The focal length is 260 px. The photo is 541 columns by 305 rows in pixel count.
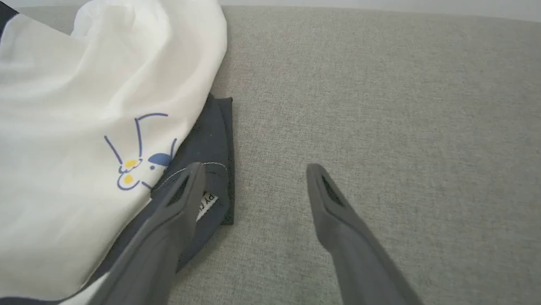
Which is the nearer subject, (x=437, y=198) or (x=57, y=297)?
(x=57, y=297)

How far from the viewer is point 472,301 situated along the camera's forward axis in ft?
0.44

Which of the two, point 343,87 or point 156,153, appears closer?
point 156,153

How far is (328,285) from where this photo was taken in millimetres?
144

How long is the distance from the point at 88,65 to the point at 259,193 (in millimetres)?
169

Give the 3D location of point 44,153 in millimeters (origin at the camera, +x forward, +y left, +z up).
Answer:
(167, 153, -1)

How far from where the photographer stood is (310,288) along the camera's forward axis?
5.64 inches

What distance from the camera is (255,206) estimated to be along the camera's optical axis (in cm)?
16.7

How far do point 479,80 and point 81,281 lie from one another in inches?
12.89

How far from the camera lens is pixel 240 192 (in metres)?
0.17

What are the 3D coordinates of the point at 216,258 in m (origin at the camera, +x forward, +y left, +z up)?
(0.154, 0.031, -0.061)

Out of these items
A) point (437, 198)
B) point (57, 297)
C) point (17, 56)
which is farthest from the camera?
point (17, 56)

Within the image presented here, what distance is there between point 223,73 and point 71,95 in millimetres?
124

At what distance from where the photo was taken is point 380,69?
24.0 cm

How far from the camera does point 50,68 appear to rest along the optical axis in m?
0.20

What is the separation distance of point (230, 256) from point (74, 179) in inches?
4.37

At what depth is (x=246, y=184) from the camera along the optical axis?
0.576ft

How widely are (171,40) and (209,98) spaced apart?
0.187ft

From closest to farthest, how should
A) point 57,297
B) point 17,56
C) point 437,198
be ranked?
point 57,297, point 437,198, point 17,56

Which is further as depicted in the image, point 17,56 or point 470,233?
point 17,56

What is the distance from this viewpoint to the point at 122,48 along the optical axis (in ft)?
0.69

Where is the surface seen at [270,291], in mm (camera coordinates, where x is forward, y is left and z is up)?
(144, 0, -74)

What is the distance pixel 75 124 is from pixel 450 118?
0.28 meters
